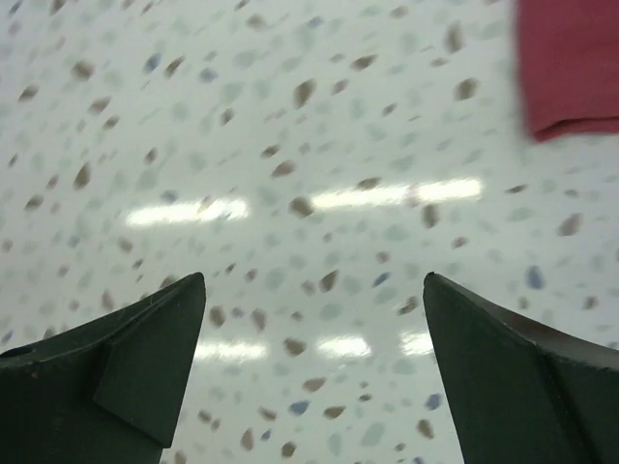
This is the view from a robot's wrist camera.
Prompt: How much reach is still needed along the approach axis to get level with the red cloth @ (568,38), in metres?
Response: 0.224 metres.

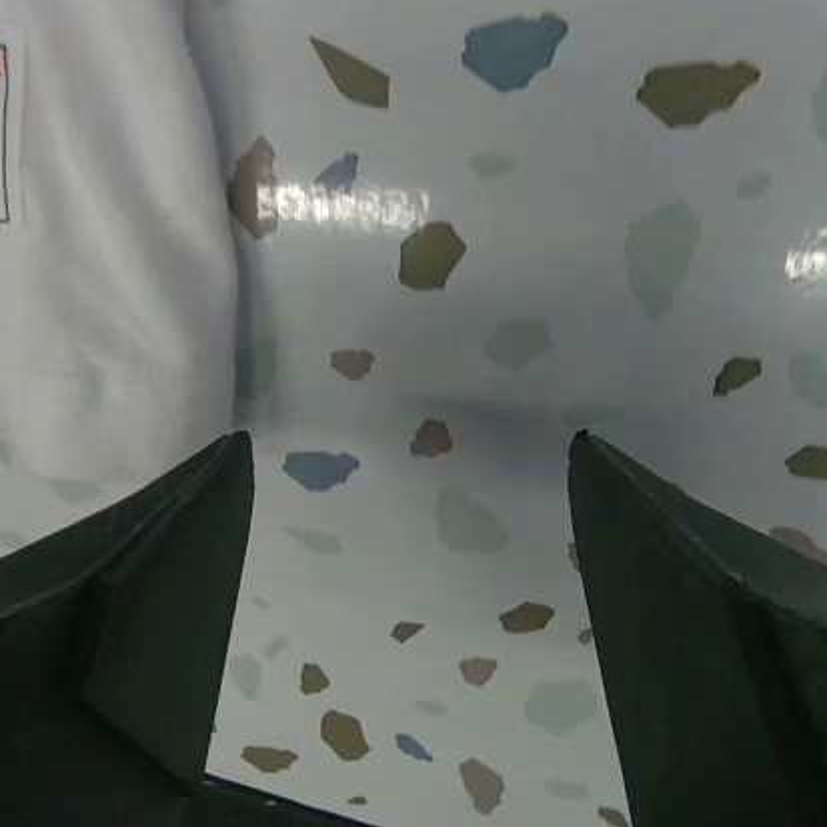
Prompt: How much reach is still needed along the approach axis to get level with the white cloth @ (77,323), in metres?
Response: 0.027 metres.

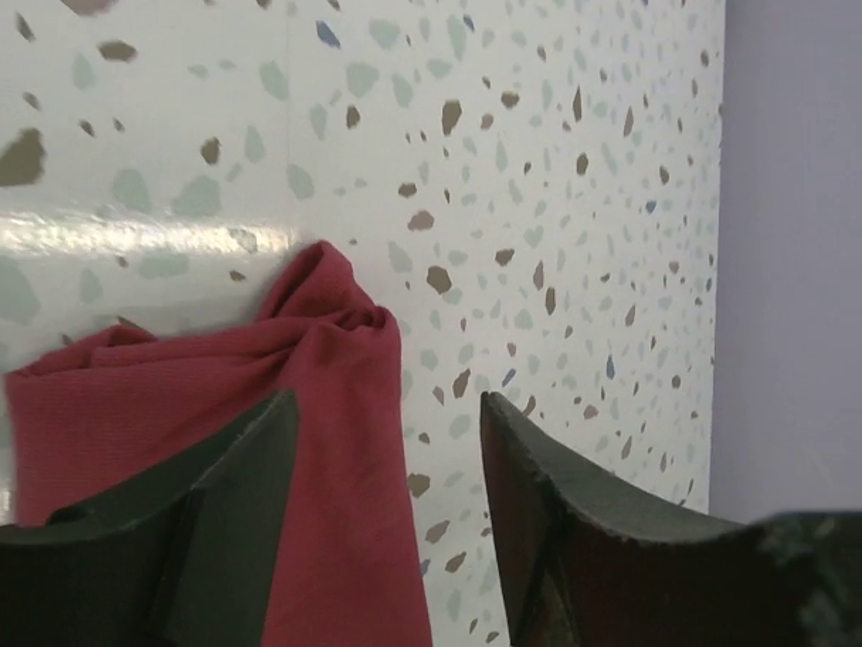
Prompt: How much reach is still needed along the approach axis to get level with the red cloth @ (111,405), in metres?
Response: 0.029 metres.

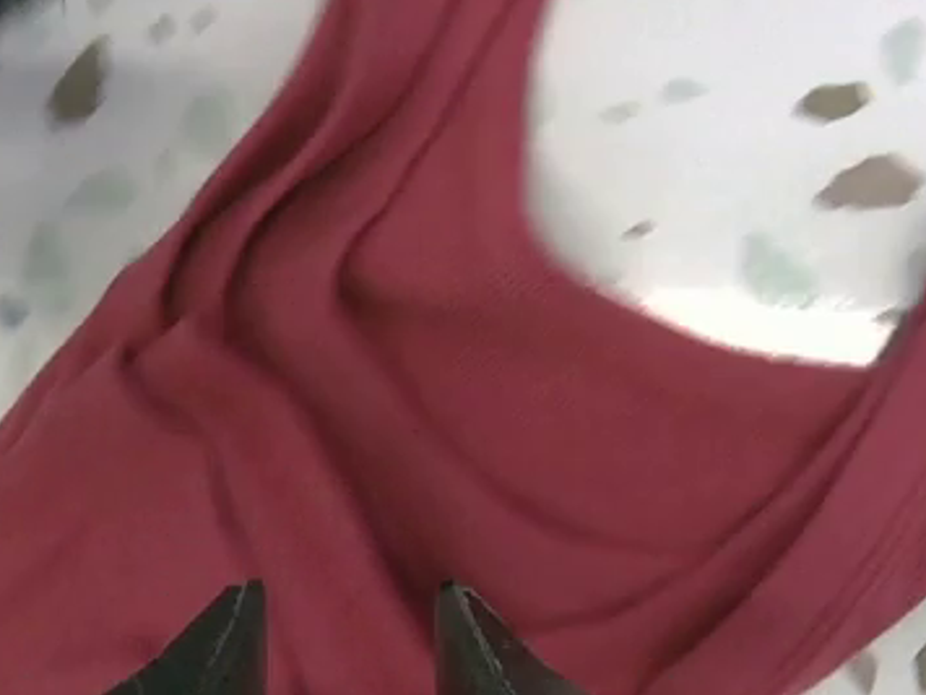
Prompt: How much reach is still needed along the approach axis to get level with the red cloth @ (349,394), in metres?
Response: 0.096 metres.

